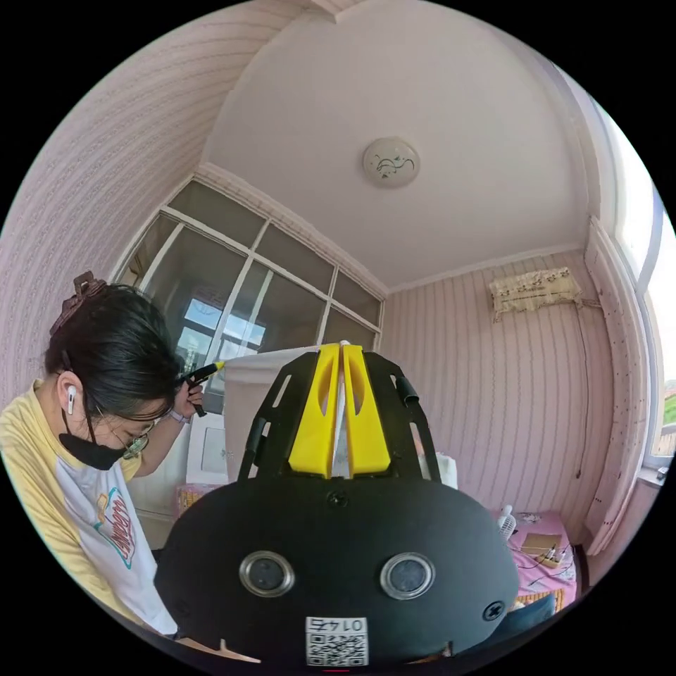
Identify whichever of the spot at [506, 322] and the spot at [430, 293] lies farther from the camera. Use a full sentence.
Looking at the spot at [506, 322] and the spot at [430, 293], the one further back is the spot at [430, 293].
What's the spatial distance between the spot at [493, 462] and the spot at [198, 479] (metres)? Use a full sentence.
The straight-line distance between the spot at [493, 462] and the spot at [198, 479] is 2.69m.
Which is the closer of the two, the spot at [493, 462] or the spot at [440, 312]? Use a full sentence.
In the comparison between the spot at [493, 462] and the spot at [440, 312], the closer to the camera is the spot at [493, 462].
